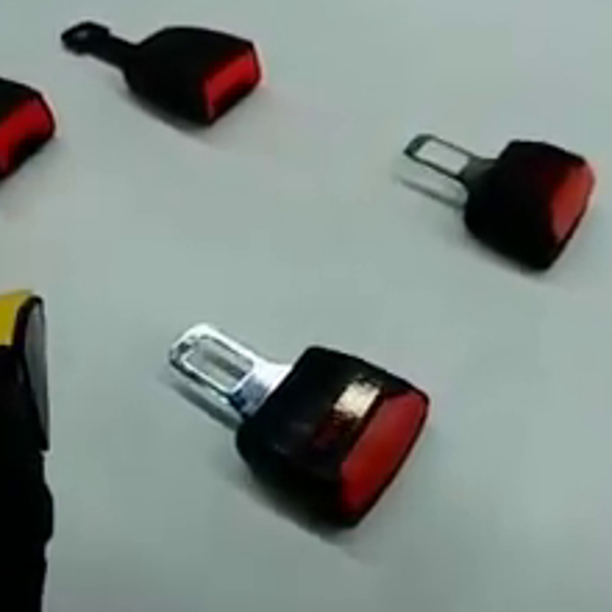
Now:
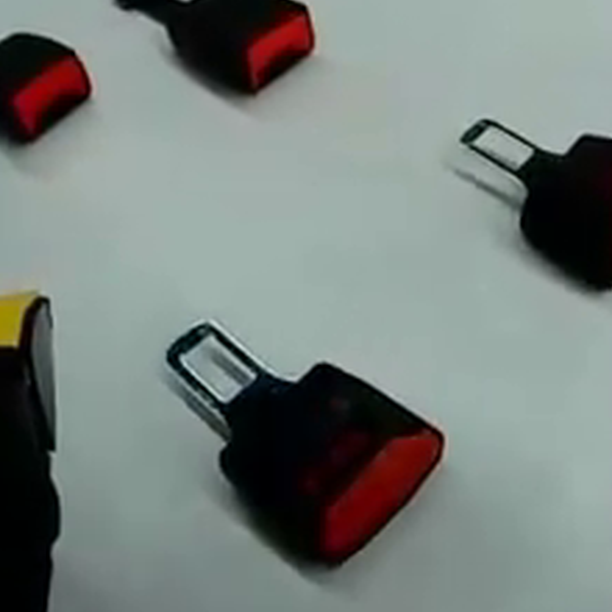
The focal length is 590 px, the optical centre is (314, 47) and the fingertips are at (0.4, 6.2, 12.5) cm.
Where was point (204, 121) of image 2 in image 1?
[164, 152]
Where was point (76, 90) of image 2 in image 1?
[42, 128]
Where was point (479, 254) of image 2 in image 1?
[430, 250]
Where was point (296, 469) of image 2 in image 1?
[305, 439]
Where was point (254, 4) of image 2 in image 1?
[204, 42]
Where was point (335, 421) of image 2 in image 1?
[334, 392]
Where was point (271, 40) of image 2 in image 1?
[224, 74]
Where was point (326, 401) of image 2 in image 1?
[322, 379]
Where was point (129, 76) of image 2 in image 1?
[88, 115]
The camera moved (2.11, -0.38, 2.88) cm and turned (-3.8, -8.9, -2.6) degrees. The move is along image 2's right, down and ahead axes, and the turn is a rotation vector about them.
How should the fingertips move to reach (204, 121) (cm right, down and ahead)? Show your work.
Match in image 1: (164, 152)
Lens distortion: small
Corrected for the turn = (164, 152) rotated by (3.8, 8.9, 2.6) degrees = (256, 105)
Disparity in x = 256 - 204 = 52 px
Pixels from centre = 256 - 314 = -58 px
Depth = (focal length * move right - pixels from centre * move ahead) / disparity = (590 * 2.11 - (-58) * 2.88) / 52 = (1244.9 - (-167.04)) / 52 = 1411.94 / 52 = 27.2 cm
Right of the camera = (x - centre x) * depth / focal length = (204 - 314) * 27.2 / 590 = -5.1 cm
Down from the camera = (y - centre y) * depth / focal length = (121 - 47) * 27.2 / 590 = 3.4 cm
From the fingertips = (right, down, depth) - fingertips = (-5.1, 3.4, 27.2) - (0.4, 6.2, 12.5) = (-5.5, -2.8, 14.7) cm
Between the fingers? no
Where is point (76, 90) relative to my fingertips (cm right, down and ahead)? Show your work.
Match in image 1: (42, 128)
Lens distortion: too large to triangulate
Estimated depth: about 28.5 cm
Right of the camera: about -12.2 cm
Down from the camera: about 2.2 cm
From the fingertips = (right, down, depth) - fingertips = (-12.2, 2.2, 28.5) - (0.4, 6.2, 12.5) = (-12.6, -4.0, 16.0) cm
Between the fingers? no
